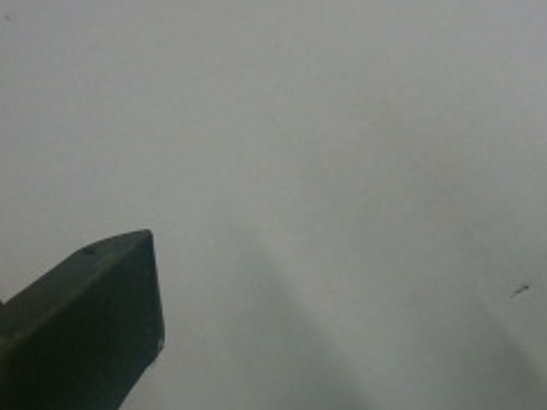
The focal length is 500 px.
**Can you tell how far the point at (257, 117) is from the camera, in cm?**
16.9 centimeters

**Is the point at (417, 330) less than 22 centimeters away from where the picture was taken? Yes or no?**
yes

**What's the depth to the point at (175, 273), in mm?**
148 millimeters

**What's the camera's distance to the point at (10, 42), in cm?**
21.4 centimeters

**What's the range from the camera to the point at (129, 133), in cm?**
17.8 centimeters

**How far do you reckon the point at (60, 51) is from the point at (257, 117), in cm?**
8.8 centimeters

